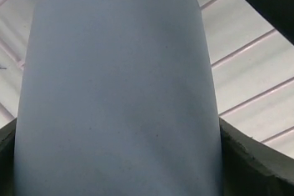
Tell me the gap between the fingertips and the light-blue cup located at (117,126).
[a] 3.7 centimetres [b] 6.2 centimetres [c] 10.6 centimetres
b
